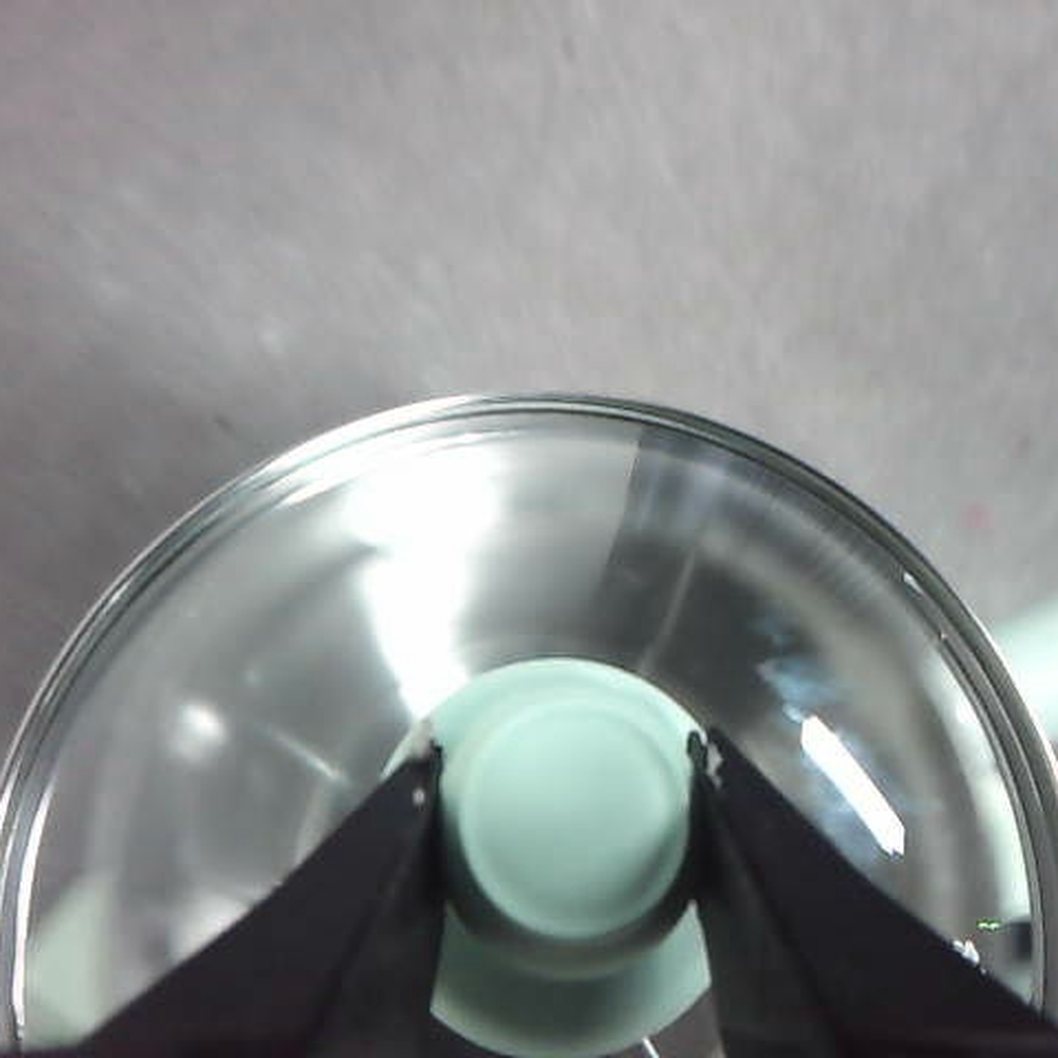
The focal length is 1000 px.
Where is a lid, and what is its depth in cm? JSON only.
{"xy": [545, 578], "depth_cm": 19.6}
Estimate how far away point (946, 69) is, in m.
0.455
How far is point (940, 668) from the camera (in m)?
0.168
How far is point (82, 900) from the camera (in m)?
0.149
